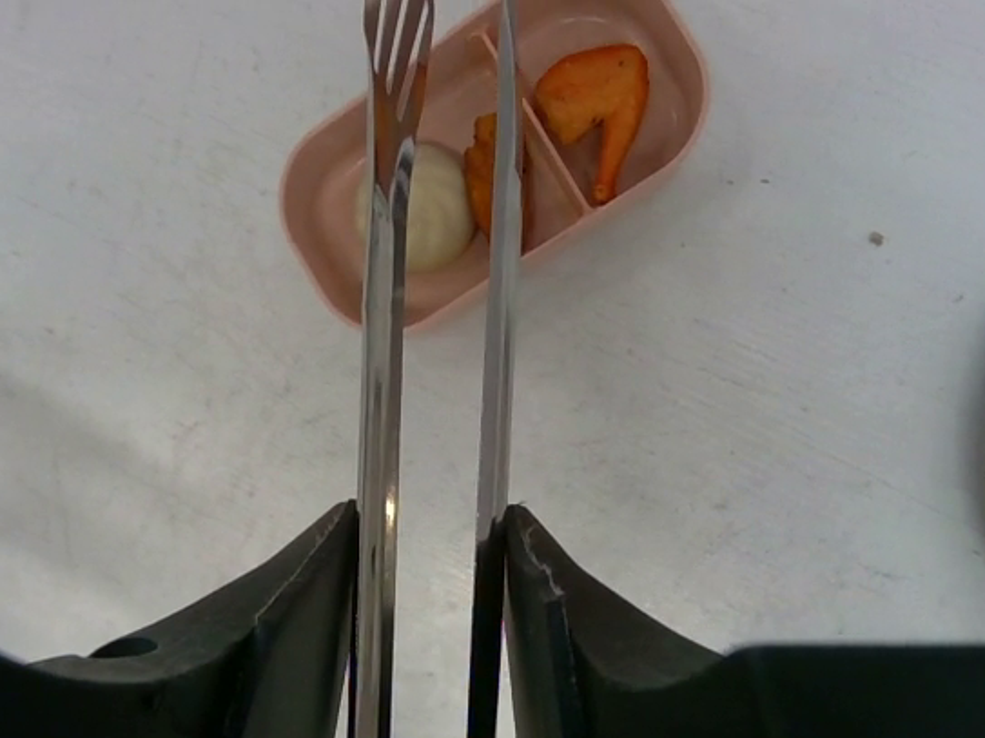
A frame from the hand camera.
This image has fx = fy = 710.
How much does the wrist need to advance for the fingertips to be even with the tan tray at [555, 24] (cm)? Approx. 26.7 centimetres.
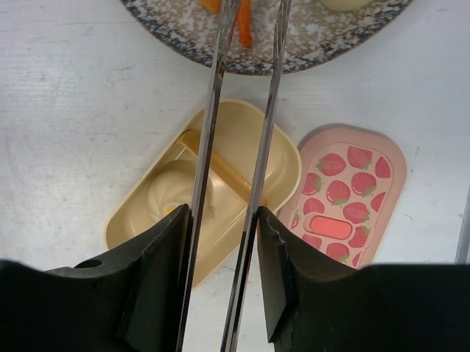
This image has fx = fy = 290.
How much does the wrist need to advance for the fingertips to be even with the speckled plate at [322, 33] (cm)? Approx. 15.3 centimetres.
